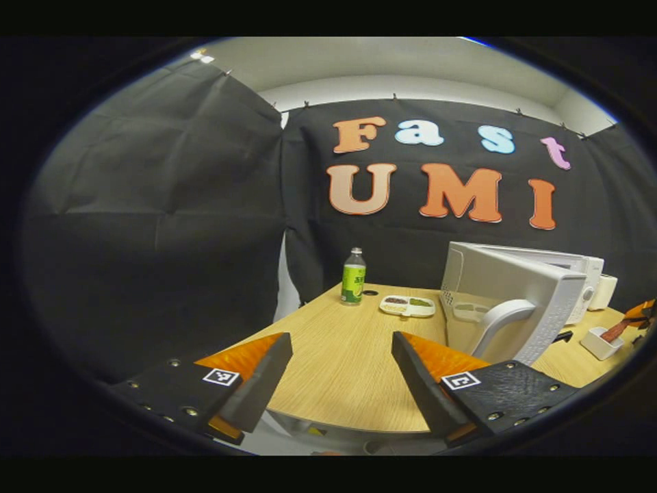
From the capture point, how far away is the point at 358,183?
3.258 feet

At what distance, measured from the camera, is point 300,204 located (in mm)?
1146

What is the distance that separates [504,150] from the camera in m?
0.71

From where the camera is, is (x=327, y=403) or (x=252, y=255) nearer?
(x=327, y=403)

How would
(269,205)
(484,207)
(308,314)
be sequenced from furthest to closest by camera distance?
(269,205)
(484,207)
(308,314)

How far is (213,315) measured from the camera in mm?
764

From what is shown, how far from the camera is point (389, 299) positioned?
27.43 inches

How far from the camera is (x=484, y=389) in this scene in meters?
0.05

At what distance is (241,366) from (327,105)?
1.41 metres

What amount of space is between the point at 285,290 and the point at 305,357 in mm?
889

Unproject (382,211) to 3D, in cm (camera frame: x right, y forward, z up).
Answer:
(24.3, 96.2, 18.3)

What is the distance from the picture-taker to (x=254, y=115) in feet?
3.05

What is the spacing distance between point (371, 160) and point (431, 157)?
289 millimetres

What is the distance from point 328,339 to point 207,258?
22.83 inches

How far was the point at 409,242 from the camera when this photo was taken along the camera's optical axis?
0.93 metres

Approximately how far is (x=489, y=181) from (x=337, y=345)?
0.97m

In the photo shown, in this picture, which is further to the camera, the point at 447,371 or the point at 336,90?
the point at 336,90

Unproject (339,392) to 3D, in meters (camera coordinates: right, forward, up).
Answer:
(0.012, 0.252, -0.241)

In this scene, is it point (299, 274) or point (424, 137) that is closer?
point (424, 137)

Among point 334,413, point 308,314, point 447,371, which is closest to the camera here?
point 447,371

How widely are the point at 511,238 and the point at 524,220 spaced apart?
0.13 metres

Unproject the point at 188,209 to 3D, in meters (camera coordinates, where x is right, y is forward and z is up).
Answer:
(-0.496, 0.651, 0.150)

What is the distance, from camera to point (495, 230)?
758mm
